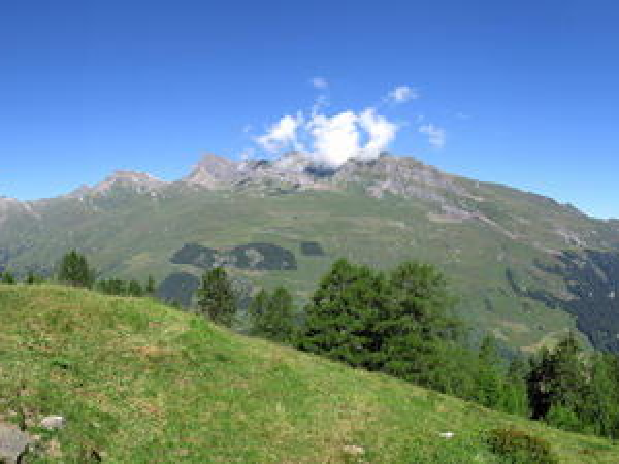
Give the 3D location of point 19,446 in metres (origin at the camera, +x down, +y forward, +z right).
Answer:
(6.11, 15.63, -8.02)

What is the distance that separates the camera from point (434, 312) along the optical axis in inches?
2029

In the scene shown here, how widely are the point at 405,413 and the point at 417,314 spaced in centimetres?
2666

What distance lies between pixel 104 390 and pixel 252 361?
8.35 m

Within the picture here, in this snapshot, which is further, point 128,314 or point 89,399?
point 128,314

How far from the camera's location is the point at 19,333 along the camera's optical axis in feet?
84.5

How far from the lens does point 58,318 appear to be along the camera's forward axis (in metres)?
27.6

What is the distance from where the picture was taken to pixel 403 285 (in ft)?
171

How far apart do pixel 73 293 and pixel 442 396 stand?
77.2 ft

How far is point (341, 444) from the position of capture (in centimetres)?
2086

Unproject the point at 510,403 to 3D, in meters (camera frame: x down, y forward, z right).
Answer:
(22.34, 62.12, 26.56)

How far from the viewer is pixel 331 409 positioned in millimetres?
24232

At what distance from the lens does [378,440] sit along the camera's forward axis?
70.9 feet

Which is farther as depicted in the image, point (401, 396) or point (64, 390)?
point (401, 396)

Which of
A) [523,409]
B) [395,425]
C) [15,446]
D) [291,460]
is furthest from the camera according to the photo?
[523,409]

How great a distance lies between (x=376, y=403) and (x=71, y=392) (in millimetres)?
14149

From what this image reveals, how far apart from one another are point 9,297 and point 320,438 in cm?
1902

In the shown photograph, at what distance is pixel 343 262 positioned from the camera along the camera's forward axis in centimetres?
5716

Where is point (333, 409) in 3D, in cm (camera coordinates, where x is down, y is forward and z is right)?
(858, 2428, 137)

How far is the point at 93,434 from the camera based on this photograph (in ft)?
58.4

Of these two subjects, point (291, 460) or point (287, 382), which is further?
point (287, 382)

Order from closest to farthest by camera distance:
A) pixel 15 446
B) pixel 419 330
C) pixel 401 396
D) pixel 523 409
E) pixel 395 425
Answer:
pixel 15 446 → pixel 395 425 → pixel 401 396 → pixel 419 330 → pixel 523 409

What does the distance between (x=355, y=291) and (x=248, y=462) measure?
35537 millimetres
